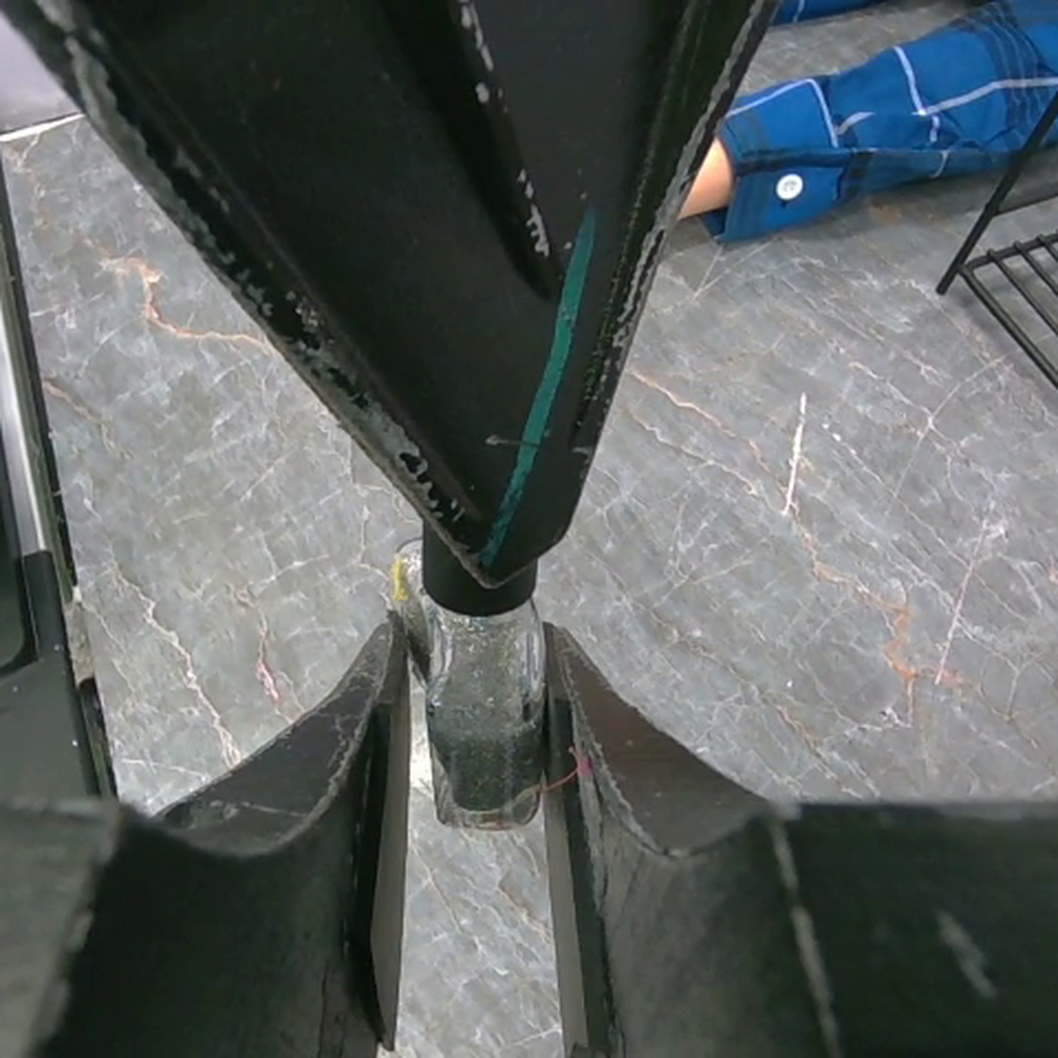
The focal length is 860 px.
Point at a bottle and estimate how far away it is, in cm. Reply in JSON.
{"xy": [483, 730], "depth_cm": 12.2}
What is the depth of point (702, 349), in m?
0.41
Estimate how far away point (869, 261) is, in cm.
44.0
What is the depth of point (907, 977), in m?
0.03
